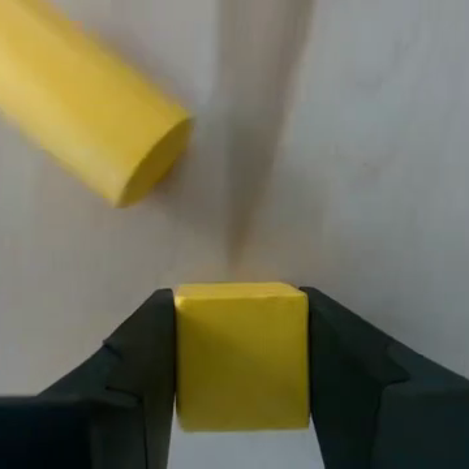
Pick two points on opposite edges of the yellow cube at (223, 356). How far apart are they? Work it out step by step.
Physical size: about 2.8 cm
Opposite edges: (177, 357), (307, 356)
Size in the image = sqrt((307 - 177)^2 + (357 - 356)^2) = 130 px
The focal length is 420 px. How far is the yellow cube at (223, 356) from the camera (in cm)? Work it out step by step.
Depth = focal length * physical size / size in the image = 420 * 2.8 / 130 = 9.0 cm
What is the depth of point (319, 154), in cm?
12.1
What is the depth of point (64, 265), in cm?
12.4
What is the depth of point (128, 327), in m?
0.082
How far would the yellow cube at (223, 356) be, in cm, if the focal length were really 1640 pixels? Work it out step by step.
Depth = focal length * physical size / size in the image = 1640 * 2.8 / 130 = 35.3 cm
